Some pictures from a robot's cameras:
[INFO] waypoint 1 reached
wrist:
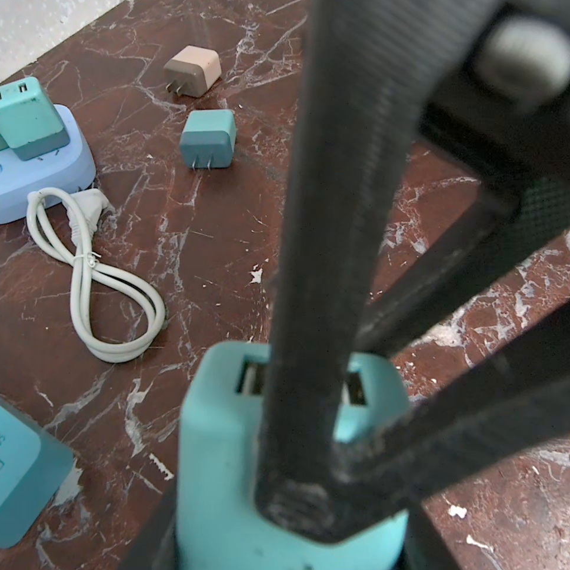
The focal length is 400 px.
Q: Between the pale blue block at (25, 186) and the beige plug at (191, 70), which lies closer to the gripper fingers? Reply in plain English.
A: The answer is the pale blue block.
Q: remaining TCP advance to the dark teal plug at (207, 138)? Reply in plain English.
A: About 281 mm.
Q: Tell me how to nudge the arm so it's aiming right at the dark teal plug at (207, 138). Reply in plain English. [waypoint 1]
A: Needs 69 mm left and 30 mm up to point at the dark teal plug at (207, 138).
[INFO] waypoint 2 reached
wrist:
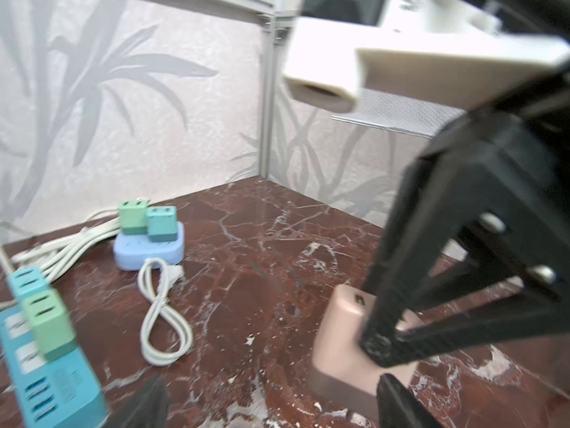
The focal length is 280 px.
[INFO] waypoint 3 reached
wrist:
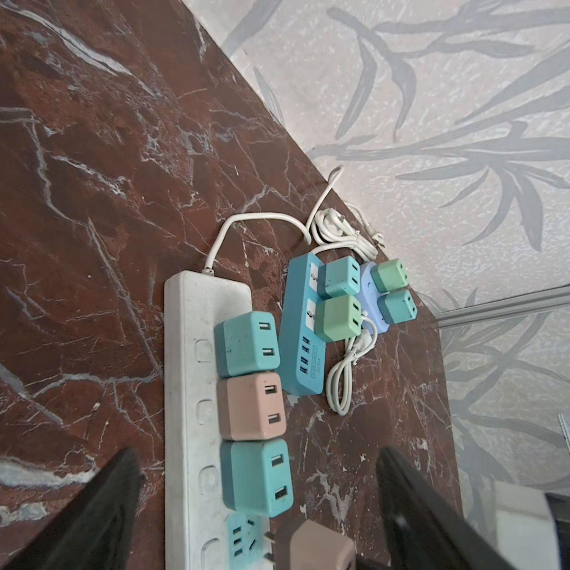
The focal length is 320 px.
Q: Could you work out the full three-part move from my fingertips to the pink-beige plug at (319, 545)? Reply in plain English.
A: Looks like 38 mm right, 129 mm down and 44 mm forward.
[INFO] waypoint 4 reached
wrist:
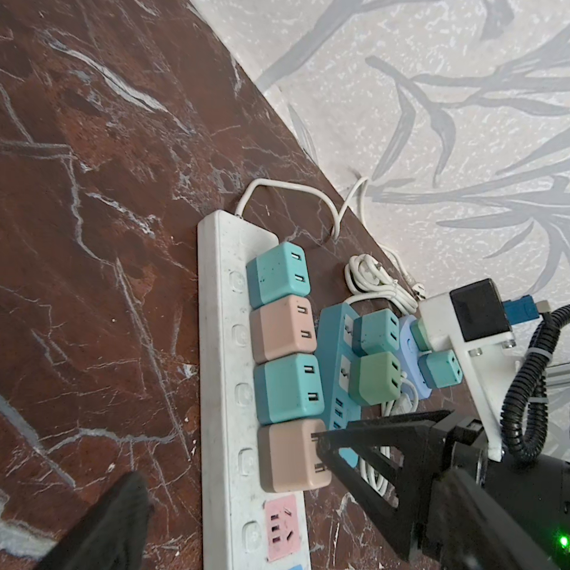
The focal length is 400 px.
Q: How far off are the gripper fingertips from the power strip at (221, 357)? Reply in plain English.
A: 201 mm from the fingertips.
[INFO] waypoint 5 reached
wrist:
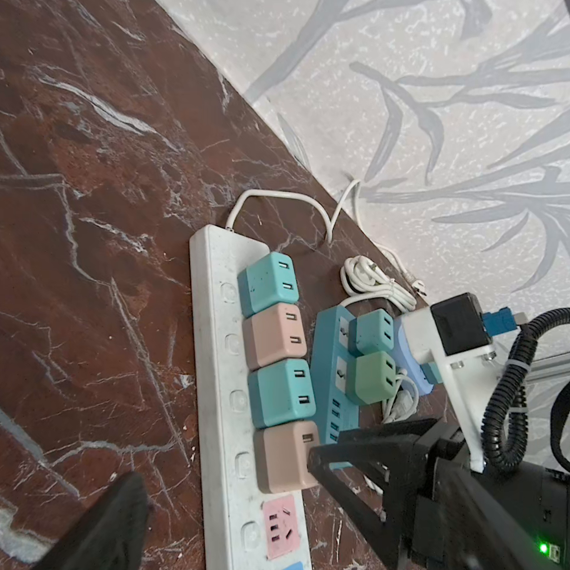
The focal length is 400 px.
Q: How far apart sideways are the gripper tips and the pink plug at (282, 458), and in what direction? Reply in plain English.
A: I'd say 6 mm left.
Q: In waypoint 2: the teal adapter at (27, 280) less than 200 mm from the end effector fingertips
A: no
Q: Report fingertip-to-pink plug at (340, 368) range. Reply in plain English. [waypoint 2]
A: It measures 41 mm.
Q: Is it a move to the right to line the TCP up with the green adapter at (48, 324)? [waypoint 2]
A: no
